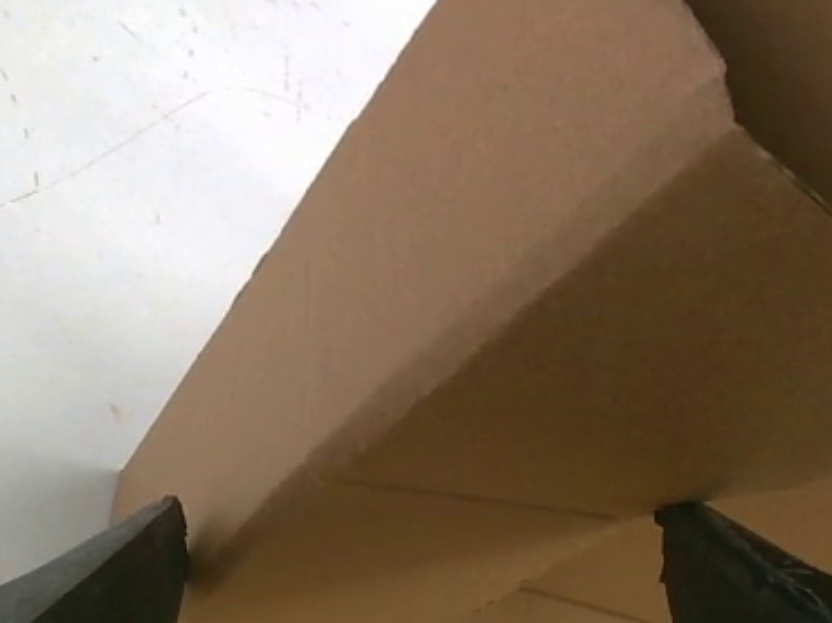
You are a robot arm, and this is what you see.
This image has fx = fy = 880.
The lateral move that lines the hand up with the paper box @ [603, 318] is 20 mm right.
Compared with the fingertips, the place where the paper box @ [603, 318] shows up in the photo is higher.
